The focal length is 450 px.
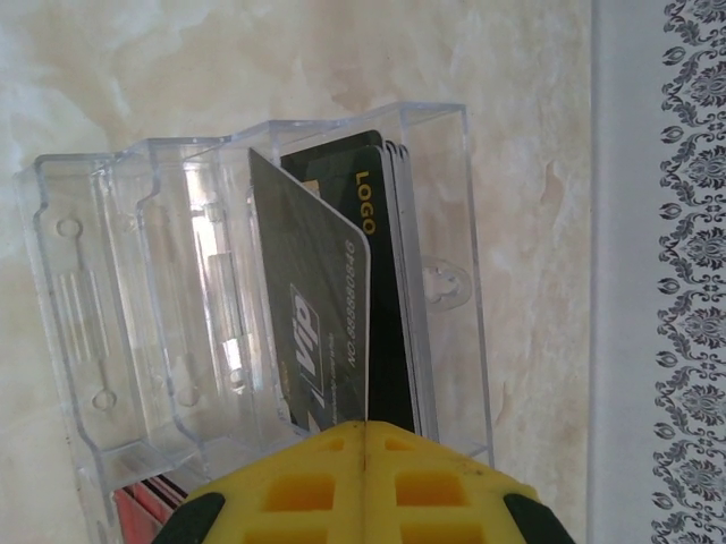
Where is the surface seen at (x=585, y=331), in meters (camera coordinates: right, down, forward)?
(0.180, 0.044, 0.359)

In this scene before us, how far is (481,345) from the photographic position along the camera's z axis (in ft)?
0.924

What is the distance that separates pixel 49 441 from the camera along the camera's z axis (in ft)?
0.487

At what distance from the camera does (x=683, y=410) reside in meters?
0.349

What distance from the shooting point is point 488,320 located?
0.284 metres

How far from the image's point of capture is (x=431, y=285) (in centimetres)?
25.3

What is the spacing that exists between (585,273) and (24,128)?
36.0 cm

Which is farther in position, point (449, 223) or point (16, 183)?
point (449, 223)

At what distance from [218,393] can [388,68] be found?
0.177 metres

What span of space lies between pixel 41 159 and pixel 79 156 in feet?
0.036

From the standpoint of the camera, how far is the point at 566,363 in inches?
13.56

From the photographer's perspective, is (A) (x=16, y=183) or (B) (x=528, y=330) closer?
(A) (x=16, y=183)

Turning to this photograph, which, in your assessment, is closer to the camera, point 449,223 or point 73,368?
point 73,368

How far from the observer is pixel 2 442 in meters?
0.141

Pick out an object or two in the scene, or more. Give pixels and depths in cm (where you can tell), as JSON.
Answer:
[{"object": "dark grey VIP card", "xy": [312, 329], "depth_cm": 11.5}, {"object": "clear plastic box", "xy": [148, 283]}]

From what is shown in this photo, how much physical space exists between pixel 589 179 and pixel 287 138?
26.6cm

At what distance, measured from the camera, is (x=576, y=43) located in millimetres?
335

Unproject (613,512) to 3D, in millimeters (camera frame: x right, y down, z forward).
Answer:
(221, 209, 390)
